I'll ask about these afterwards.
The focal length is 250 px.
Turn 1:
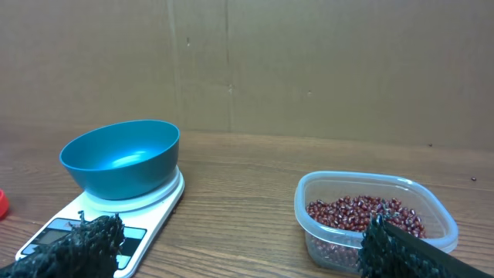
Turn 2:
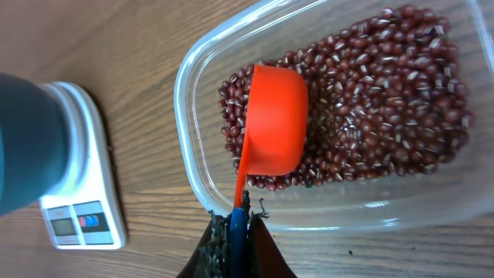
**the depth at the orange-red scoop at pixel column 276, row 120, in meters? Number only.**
0.119

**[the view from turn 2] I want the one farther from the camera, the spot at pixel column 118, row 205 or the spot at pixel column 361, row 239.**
spot at pixel column 118, row 205

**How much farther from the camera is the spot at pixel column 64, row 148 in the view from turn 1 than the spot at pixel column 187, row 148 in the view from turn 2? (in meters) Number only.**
0.205

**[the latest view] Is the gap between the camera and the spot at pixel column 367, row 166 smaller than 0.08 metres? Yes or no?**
no

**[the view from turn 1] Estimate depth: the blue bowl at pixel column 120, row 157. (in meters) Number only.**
0.444

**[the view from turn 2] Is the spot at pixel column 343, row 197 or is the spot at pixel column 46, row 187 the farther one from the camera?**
spot at pixel column 46, row 187

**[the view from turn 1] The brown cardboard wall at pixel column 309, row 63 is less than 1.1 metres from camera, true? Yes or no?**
yes

